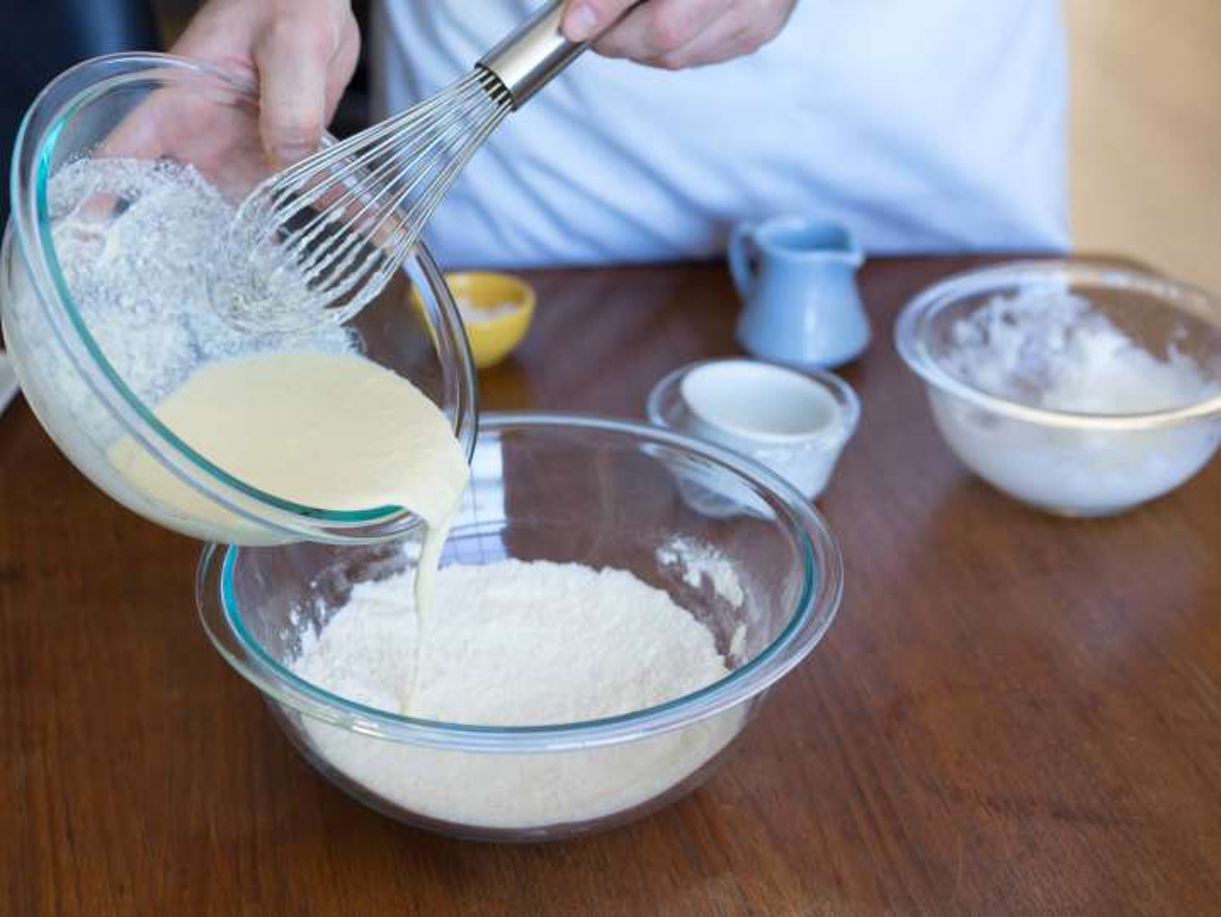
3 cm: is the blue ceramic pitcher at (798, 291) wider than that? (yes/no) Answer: Yes.
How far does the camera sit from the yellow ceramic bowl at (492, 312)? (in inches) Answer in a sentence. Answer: The distance from the camera to the yellow ceramic bowl at (492, 312) is 47.5 in.
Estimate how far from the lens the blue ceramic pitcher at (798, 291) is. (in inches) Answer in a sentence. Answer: From the viewpoint of this photo, the blue ceramic pitcher at (798, 291) is 46.1 in away.
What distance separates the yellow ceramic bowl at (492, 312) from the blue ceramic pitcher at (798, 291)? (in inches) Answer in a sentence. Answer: The 3D distance between the yellow ceramic bowl at (492, 312) and the blue ceramic pitcher at (798, 291) comes to 7.1 in.
